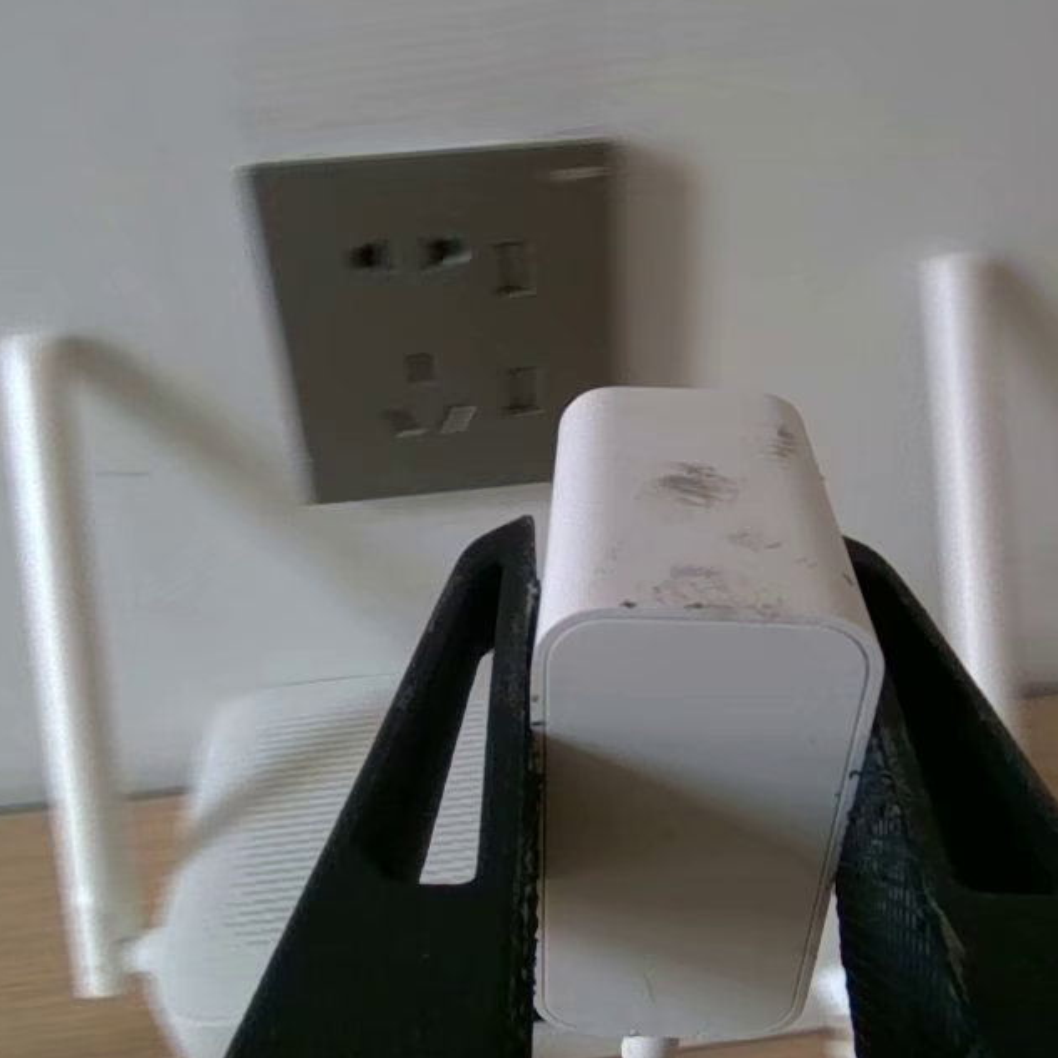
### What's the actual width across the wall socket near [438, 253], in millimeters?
84 millimeters.

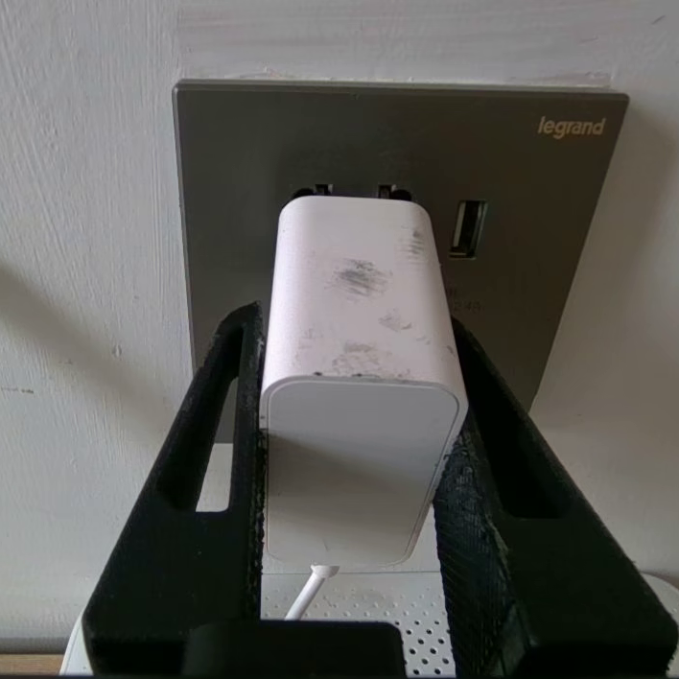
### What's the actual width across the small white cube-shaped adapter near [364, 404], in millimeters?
29 millimeters.

